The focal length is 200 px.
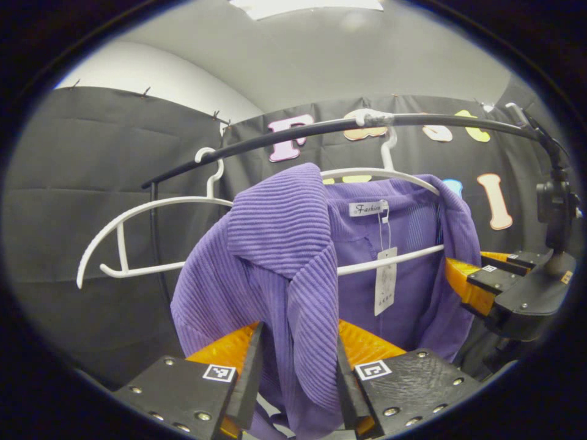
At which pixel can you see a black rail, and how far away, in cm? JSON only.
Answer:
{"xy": [291, 132], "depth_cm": 23.4}

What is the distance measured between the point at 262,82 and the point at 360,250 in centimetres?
261.8

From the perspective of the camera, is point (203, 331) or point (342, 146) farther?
point (342, 146)

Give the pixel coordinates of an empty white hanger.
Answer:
(138, 209)

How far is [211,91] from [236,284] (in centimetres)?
217.0

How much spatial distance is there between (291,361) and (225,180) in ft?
3.796

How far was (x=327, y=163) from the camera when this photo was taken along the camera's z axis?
0.935 meters

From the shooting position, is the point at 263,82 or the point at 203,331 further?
the point at 263,82

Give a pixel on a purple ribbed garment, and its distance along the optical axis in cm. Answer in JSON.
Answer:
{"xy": [286, 244], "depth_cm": 10.8}

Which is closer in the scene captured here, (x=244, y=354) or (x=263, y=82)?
(x=244, y=354)

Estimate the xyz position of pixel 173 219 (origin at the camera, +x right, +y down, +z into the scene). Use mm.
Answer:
(-611, -8, 870)

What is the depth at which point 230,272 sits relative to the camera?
11.7cm

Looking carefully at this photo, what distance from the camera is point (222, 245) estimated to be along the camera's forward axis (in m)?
0.118

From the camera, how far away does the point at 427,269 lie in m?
0.223

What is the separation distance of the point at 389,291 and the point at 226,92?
2.428 m

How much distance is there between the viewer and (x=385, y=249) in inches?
8.39

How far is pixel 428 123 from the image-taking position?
175 millimetres

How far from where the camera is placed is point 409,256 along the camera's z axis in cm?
19.5

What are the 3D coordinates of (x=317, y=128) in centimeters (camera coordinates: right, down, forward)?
(3.1, -13.3, 22.3)

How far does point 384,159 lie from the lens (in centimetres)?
19.0
